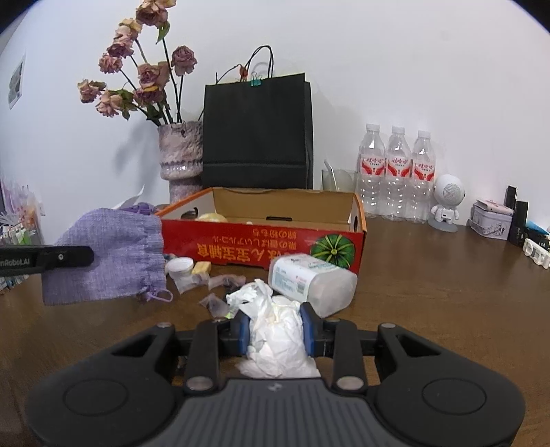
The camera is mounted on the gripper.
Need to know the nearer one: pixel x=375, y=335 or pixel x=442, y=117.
pixel x=375, y=335
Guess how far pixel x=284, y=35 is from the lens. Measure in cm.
49.0 cm
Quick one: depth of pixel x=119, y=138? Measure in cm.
74.3 cm
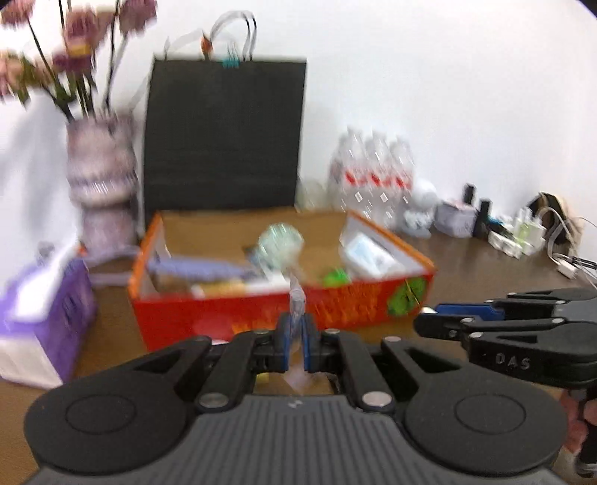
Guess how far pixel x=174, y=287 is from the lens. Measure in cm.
34.1 cm
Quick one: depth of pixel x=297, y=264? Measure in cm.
44.1 cm
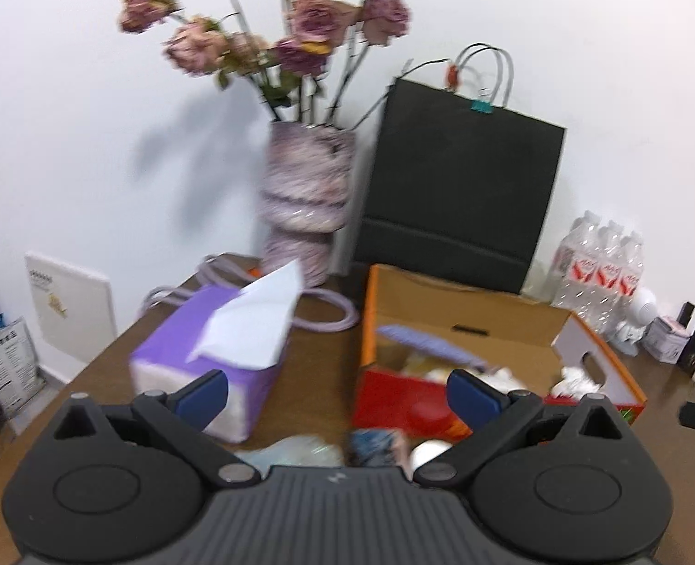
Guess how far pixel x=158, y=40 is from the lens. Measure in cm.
47.8 cm
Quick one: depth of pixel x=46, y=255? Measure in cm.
70.7 cm
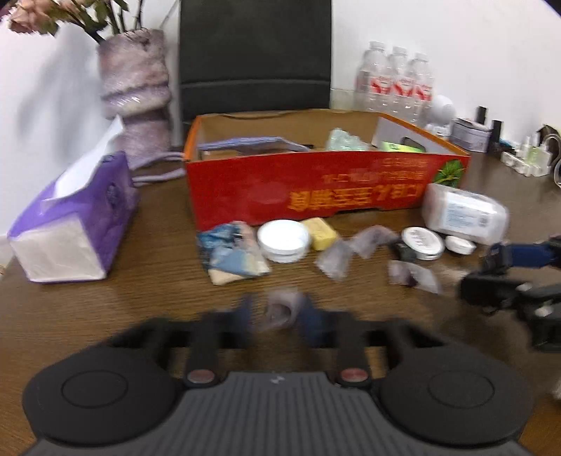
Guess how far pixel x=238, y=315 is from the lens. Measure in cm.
10.3 cm
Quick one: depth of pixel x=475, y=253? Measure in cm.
21.3 cm
